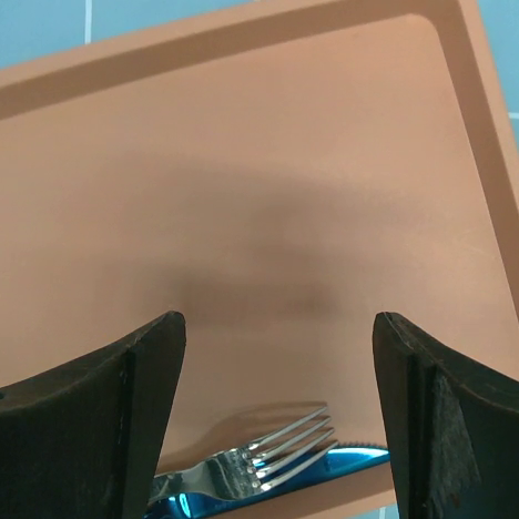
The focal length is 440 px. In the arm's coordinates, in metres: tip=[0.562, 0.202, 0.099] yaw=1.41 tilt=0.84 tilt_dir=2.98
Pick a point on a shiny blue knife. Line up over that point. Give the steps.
Shiny blue knife: at (184, 509)
Where the gripper would land: (282, 297)
Offset right in the picture ≈ -0.046 m
Offset up in the picture ≈ -0.102 m
Picture right, in the arm's axes = (cos(yaw), sin(yaw)) = (cos(1.41), sin(1.41)) = (0.160, 0.987)
Picture up, in the arm's axes = (-sin(yaw), cos(yaw)) = (-0.987, 0.160)
Move = offset right · picture right + offset up · picture up = -0.046 · (0.160, 0.987) + (-0.102) · (-0.987, 0.160) = (0.093, -0.062) m
New position = tip + move = (0.562, 0.202) + (0.093, -0.062) = (0.655, 0.140) m
Distance to move = √(0.093² + (-0.062)²) = 0.112 m
Already lined up (within 0.02 m)? 0.112 ≥ 0.02, so no
